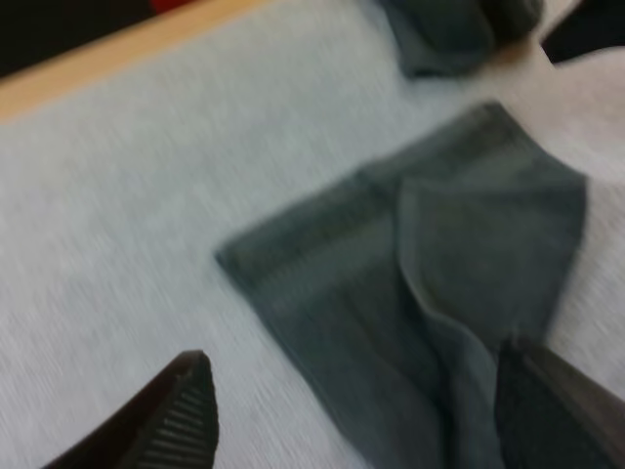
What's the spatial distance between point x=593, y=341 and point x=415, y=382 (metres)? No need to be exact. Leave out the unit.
0.12

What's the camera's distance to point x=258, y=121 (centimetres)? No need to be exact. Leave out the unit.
46

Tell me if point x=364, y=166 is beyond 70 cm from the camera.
No.

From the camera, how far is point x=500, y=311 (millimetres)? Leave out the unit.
383

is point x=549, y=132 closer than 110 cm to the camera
Yes.

